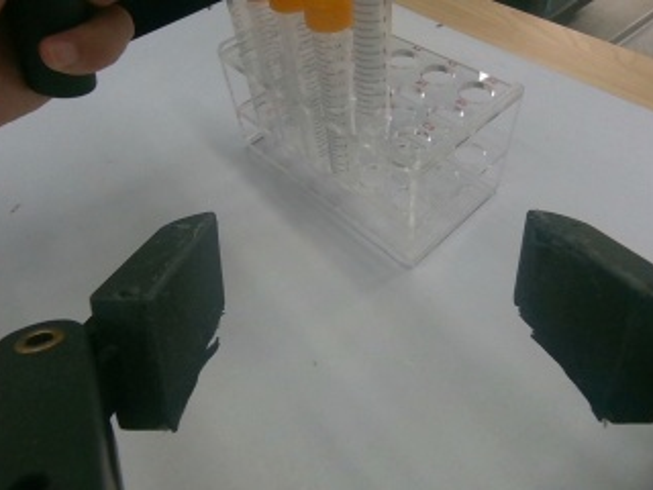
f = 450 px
Prompt: Along the viewing direction, how far away is the point at (96, 252)? (in mm)
Response: 269 millimeters.

Prompt: At what distance from the camera does the point at (298, 152) appear? (in mm)
Response: 273 millimeters.

Prompt: Less than 700 millimeters between the lens and the point at (190, 25)? Yes or no?
Response: Yes.

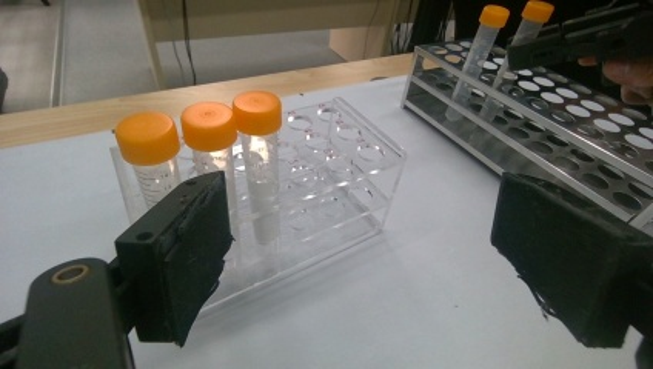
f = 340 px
Prompt: Along the viewing direction, how far away is the point at (501, 334)? (in mm)
Response: 203 millimeters.

Prompt: At what distance from the camera does the point at (576, 174) appear? (in mm)
Response: 255 millimeters.

Prompt: Less than 100 millimeters between the lens and the point at (257, 206)? Yes or no?
Response: No.

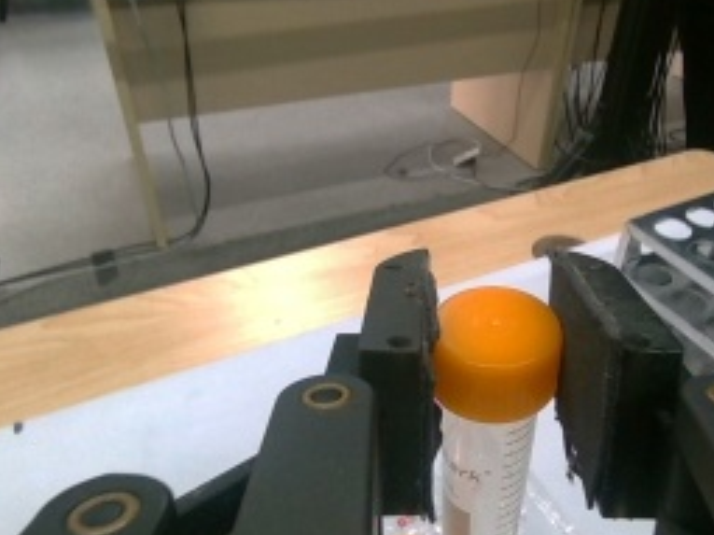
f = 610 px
Prompt: Along the viewing direction, how far away is the orange-capped tube at (491, 407)? (in mm)
Response: 90 millimeters.

Prompt: At what distance from the camera does the point at (525, 253) appear? (in mm)
Response: 436 millimeters.

Prompt: Less than 240 millimeters between the lens and the point at (359, 259)? Yes or no?
Response: No.

